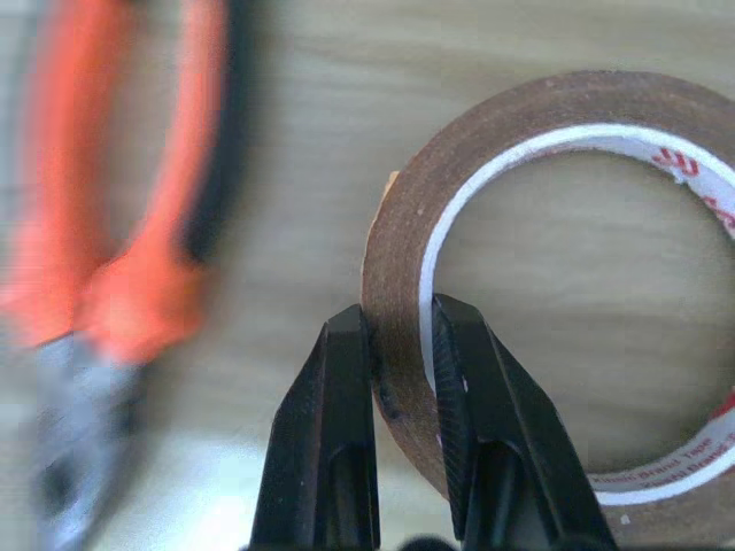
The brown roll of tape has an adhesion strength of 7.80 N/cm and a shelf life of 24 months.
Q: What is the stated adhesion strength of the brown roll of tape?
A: 7.80 N/cm
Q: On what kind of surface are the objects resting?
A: The objects are resting on a light surface with a wood-grain appearance.
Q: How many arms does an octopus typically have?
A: An octopus typically has eight arms.
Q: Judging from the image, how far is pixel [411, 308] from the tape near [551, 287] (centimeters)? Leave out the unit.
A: 4
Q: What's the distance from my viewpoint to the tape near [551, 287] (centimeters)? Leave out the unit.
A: 11
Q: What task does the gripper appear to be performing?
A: Grasping a roll of tape
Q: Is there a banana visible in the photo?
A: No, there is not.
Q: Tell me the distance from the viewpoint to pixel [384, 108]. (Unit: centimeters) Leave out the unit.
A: 12
